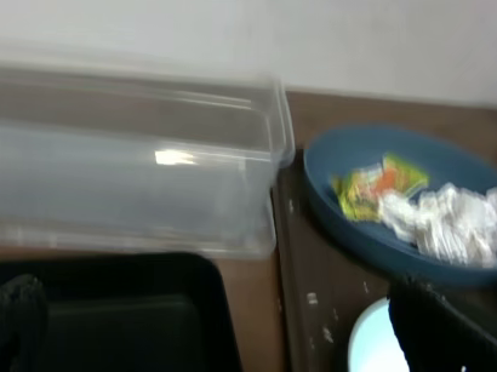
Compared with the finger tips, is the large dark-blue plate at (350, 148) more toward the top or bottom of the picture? top
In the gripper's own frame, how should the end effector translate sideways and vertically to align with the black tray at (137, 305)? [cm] 5.3 cm to the left; 14.2 cm down
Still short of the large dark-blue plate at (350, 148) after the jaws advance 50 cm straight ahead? no
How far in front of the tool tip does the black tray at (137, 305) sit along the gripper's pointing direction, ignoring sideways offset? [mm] 128 mm
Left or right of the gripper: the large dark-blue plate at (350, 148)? right
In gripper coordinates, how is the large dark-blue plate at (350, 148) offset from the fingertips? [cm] 14.6 cm to the right; 10.9 cm down; 31.4 cm forward
